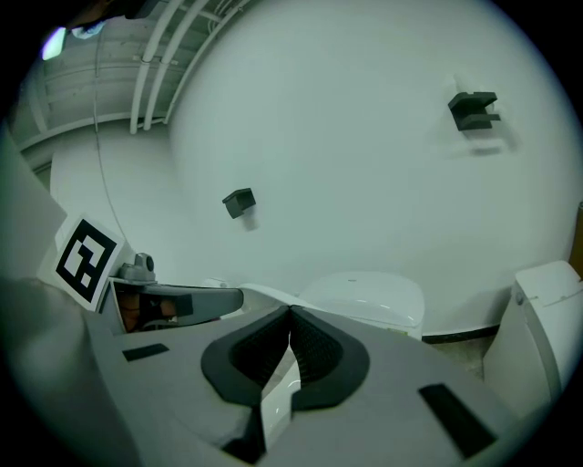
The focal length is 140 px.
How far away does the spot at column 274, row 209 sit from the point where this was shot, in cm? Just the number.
73.0

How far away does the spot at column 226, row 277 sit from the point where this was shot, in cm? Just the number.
138.5

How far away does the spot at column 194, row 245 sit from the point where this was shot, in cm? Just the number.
147.2

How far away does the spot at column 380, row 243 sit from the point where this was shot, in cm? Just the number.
49.6

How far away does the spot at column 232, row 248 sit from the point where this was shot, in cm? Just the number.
109.7

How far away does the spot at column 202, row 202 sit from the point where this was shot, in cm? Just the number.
115.2

